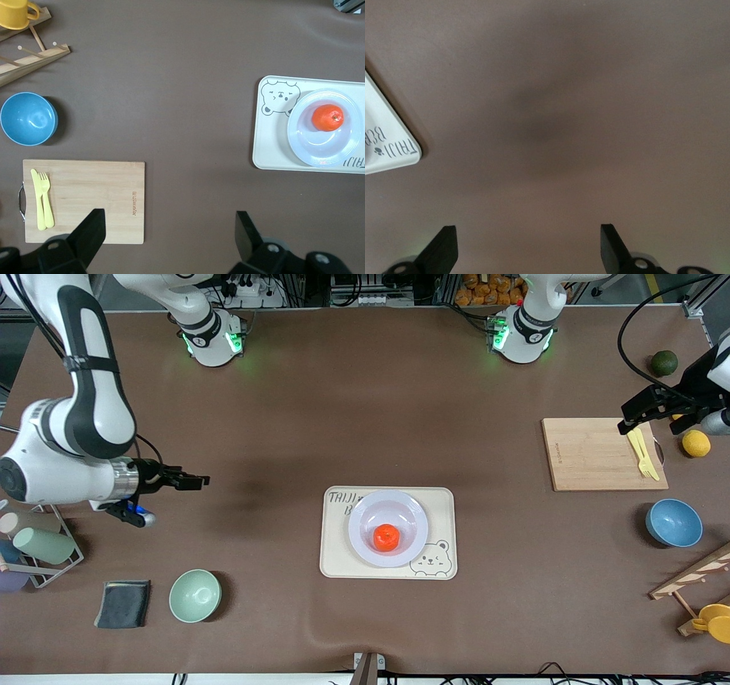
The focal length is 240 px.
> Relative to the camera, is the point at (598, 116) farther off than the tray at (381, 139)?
No.
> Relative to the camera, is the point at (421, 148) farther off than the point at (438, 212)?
No.
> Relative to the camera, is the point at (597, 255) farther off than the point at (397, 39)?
Yes.
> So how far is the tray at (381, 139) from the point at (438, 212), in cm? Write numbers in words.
Twenty centimetres.
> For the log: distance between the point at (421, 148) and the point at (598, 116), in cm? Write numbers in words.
Thirty-three centimetres.
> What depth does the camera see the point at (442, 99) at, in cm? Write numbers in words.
Thirty-eight centimetres.
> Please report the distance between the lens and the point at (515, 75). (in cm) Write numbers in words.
Thirty-four centimetres.
